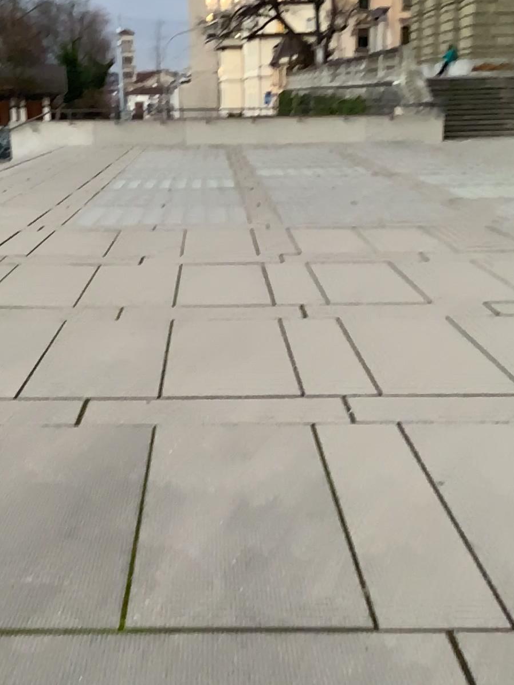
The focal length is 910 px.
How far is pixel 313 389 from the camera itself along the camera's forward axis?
4805mm

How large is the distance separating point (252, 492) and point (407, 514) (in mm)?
595

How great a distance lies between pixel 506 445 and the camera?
13.5ft

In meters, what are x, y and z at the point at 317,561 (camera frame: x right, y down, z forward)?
(0.20, 0.73, 3.06)

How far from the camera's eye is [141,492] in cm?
356

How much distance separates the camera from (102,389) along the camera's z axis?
15.5 ft

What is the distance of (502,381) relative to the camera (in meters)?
4.89

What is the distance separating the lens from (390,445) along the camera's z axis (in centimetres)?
409

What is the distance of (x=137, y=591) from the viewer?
2860mm

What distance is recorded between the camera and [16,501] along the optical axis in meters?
3.45

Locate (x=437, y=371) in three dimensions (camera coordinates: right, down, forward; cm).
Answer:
(98, 16, 504)

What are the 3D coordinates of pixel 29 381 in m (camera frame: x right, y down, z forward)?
(-1.21, 0.21, 4.81)

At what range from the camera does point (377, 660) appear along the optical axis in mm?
2538
